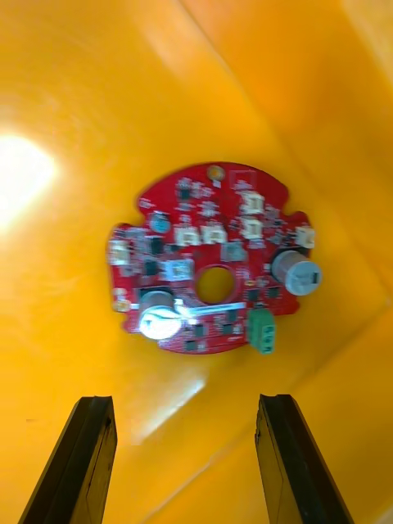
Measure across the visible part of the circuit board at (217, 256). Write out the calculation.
Real size ≈ 8.8 cm
Edges: (110, 270), (313, 245)
Size in the image = √((313 - 110)² + (270 - 245)²) = 205 px
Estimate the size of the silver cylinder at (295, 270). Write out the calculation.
Real size ≈ 2.1 cm
Edges: (279, 254), (313, 289)
Size in the image = √((313 - 279)² + (289 - 254)²) = 49 px
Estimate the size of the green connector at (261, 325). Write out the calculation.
Real size ≈ 2.0 cm
Edges: (261, 309), (261, 353)
Size in the image = 353 - 309 = 44 px
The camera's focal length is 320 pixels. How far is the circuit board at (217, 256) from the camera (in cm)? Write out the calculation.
Distance = focal length · real size / size in the image = 320 · 8.8 / 205 = 13.7 cm
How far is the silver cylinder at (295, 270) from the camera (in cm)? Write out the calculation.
Distance = focal length · real size / size in the image = 320 · 2.1 / 49 = 13.7 cm
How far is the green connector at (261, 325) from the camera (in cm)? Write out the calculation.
Distance = focal length · real size / size in the image = 320 · 2.0 / 44 = 14.5 cm
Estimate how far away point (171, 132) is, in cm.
13.8
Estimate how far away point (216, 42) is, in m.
0.132
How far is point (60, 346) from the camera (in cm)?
14.7
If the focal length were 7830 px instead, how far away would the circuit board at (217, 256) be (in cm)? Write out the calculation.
Distance = focal length · real size / size in the image = 7830 · 8.8 / 205 = 336.1 cm
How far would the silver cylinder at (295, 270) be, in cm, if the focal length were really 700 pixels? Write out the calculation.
Distance = focal length · real size / size in the image = 700 · 2.1 / 49 = 30.0 cm
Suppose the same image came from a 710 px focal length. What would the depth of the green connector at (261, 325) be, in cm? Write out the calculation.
Distance = focal length · real size / size in the image = 710 · 2.0 / 44 = 32.3 cm
